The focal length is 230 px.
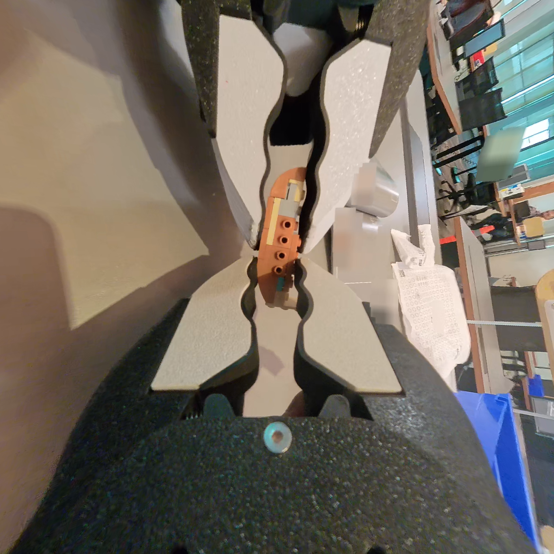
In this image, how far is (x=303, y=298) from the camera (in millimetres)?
101

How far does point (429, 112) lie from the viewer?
2.050 meters

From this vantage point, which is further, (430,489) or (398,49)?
(398,49)

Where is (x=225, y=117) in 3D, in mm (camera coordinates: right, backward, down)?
(-22, -98, -67)

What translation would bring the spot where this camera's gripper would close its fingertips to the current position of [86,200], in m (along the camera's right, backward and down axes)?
(-0.098, 0.024, -0.030)

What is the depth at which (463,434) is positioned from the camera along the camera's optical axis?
0.055 meters

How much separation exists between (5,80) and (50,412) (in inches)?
5.93

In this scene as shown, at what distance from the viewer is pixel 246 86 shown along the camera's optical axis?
0.095 metres

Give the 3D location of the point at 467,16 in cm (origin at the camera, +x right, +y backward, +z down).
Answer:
(188.5, -229.6, -257.8)

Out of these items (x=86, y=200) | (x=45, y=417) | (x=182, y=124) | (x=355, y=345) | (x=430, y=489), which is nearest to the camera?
(x=430, y=489)

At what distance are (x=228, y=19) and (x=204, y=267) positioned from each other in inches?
4.66

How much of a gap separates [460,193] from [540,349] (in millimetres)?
2802

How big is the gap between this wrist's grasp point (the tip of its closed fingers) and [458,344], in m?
0.426

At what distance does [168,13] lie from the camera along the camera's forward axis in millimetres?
165

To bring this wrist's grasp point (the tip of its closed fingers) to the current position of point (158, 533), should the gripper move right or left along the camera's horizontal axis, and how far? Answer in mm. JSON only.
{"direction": "left", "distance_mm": 19}

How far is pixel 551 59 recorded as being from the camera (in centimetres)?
445.7

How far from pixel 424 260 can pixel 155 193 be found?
1.310ft

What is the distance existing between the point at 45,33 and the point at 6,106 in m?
0.048

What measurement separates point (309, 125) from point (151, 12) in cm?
14.0

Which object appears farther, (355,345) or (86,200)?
(86,200)

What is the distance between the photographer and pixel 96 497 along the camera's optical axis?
0.041 meters

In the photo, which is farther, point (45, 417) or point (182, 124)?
point (182, 124)

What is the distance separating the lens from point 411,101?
57.2 cm

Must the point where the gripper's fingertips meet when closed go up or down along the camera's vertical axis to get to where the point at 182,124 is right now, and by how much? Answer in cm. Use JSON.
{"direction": "up", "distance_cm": 9.6}

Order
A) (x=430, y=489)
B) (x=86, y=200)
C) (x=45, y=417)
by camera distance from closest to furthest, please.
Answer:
(x=430, y=489) → (x=45, y=417) → (x=86, y=200)

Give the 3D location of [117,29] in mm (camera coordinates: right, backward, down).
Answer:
(-97, -141, -150)

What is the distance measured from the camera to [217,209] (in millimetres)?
170
